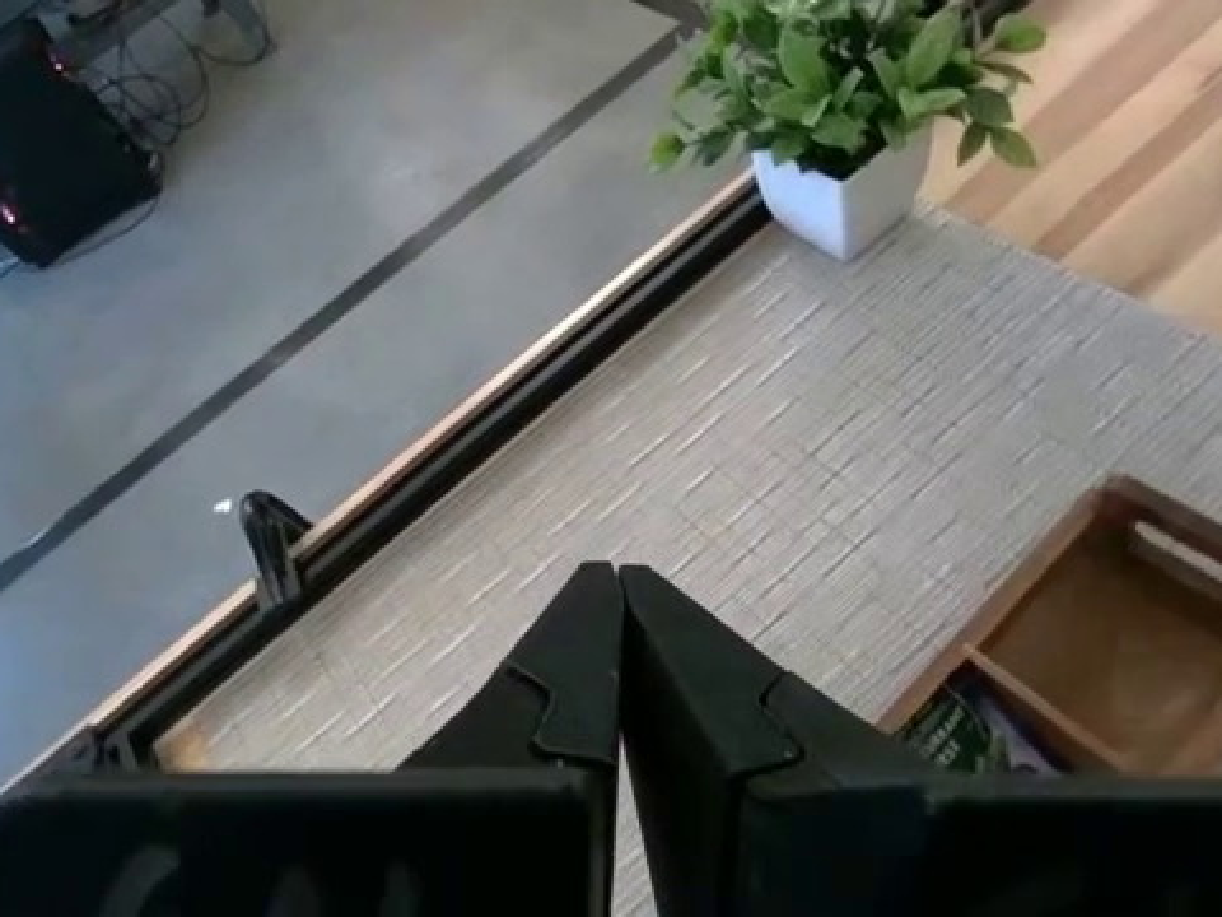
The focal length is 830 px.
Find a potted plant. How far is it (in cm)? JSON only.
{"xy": [821, 80], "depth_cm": 35.2}
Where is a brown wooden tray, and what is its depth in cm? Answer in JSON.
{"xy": [1149, 625], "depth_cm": 31.3}
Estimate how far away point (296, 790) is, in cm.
3.4
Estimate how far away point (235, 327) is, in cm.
208.1
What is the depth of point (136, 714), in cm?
43.4
